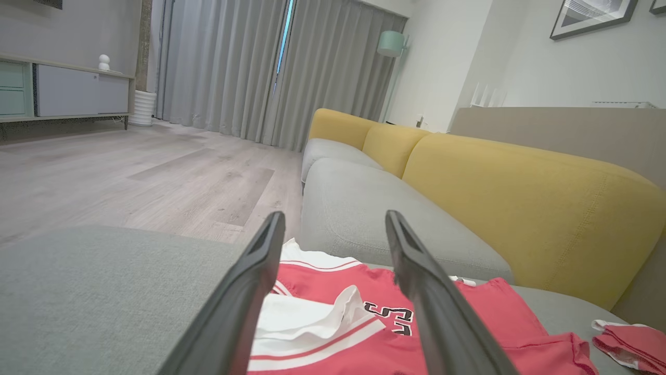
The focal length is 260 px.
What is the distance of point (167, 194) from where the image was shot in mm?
1338

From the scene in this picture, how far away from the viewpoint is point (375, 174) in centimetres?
136.2

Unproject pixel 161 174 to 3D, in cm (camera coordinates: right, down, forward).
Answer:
(-106.7, -15.1, 156.6)

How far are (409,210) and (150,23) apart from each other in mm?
3243

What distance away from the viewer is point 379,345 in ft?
0.787

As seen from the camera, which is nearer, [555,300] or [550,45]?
[555,300]

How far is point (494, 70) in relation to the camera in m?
1.738

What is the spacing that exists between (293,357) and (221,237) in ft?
3.201

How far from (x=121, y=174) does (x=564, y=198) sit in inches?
77.69

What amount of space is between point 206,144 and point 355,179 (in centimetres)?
218.4

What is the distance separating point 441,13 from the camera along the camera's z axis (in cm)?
232.4

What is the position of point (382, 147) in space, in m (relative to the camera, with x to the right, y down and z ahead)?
(0.422, -0.433, 2.172)

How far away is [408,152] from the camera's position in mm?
1700

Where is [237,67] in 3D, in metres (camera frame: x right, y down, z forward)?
(-1.248, -1.710, 3.285)

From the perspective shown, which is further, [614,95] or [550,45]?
[550,45]

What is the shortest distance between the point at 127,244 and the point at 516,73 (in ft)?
7.164

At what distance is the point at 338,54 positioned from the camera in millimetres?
3369

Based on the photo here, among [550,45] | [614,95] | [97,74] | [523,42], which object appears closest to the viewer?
[614,95]

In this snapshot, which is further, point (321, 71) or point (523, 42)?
point (321, 71)

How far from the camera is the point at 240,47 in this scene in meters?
3.223

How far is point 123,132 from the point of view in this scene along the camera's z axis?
2.263 m

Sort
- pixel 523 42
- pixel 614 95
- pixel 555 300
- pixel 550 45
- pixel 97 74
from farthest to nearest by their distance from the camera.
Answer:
pixel 97 74, pixel 523 42, pixel 550 45, pixel 614 95, pixel 555 300

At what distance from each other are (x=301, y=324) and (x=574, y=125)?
4.263ft
